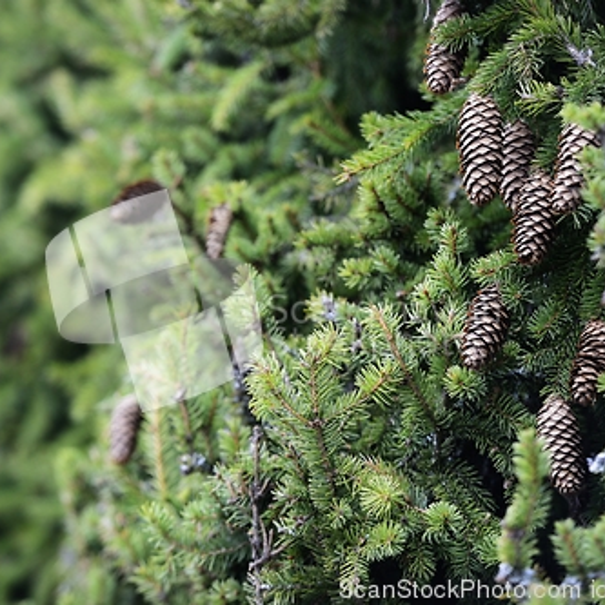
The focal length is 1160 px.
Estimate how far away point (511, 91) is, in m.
1.081
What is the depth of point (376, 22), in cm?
140.5
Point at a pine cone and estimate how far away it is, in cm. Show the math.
Position in the image: (480, 148)
Edge pixels: (478, 95), (482, 204)
Size in the image = sqrt((482 - 478)**2 + (204 - 95)**2) = 109 px
Physical size ~ 9.8 cm
Distance = focal length * physical size / size in the image = 1160 * 9.8 / 109 = 104.3 cm
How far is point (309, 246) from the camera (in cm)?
124.1
